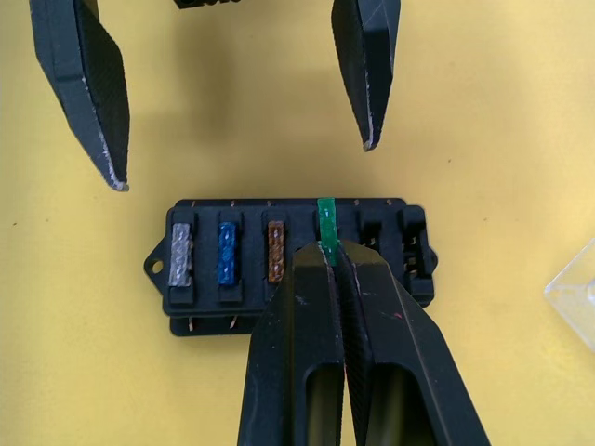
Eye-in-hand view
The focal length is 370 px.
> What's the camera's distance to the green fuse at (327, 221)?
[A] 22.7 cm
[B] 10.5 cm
[B]
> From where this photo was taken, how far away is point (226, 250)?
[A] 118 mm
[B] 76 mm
[A]
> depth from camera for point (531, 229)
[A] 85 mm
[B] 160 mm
[B]
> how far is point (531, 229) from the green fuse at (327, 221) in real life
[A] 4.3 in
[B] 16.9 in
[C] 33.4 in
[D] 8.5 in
[A]
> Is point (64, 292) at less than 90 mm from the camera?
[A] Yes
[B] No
[B]
